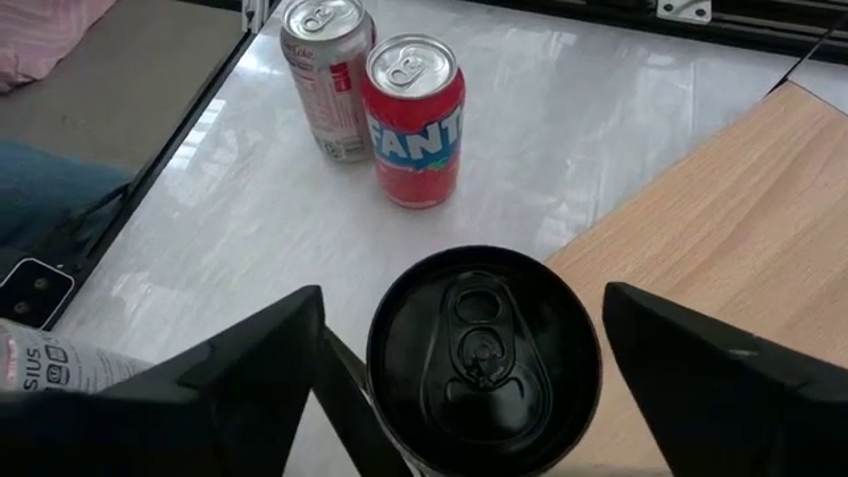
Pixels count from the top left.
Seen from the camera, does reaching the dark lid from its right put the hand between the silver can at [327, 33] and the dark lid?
no

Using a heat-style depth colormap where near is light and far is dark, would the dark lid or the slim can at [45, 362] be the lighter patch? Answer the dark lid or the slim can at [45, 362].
the dark lid

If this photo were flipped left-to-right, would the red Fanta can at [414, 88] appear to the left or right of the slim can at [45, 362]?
left

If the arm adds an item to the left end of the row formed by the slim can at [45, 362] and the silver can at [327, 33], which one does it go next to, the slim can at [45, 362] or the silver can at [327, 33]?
the slim can

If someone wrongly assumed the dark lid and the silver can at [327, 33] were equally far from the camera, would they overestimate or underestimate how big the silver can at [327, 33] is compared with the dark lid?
underestimate

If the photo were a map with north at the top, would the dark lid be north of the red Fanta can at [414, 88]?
no

